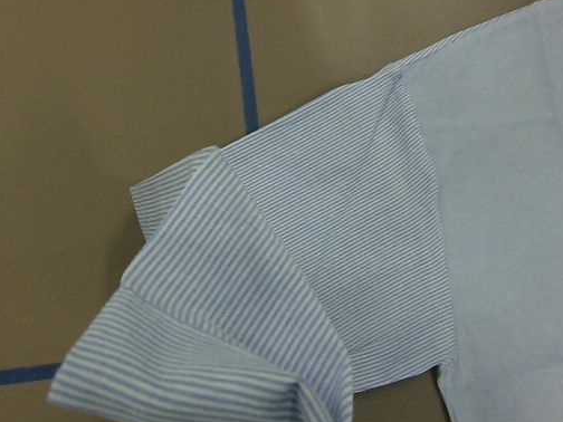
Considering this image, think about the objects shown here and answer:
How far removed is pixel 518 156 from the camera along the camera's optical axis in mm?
395

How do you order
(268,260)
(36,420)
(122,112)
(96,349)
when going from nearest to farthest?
1. (96,349)
2. (268,260)
3. (36,420)
4. (122,112)

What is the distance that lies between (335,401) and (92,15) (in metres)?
0.354

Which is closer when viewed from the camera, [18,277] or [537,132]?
[18,277]

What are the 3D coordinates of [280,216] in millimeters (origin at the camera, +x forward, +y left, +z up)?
(378, 0, -4)

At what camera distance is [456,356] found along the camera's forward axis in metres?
0.359

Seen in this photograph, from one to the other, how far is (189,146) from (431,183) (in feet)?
0.599

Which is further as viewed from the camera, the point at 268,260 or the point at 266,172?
the point at 266,172

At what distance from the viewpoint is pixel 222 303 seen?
0.195m

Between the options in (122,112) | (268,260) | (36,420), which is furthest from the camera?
(122,112)

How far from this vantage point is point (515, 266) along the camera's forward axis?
1.239ft

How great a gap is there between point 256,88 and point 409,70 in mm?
120

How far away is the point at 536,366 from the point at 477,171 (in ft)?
0.474

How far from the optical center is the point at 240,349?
0.616ft

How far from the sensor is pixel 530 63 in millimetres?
411

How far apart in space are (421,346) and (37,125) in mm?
319

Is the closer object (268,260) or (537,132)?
(268,260)

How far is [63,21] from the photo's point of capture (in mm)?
400

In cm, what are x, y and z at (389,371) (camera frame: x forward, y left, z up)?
(35.6, -7.4, -11.0)

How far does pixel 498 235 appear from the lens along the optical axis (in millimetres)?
382

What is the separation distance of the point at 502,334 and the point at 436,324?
4.7 cm

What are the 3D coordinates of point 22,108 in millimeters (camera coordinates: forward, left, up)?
(385, 192, 76)

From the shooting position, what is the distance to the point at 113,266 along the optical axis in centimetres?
36.6
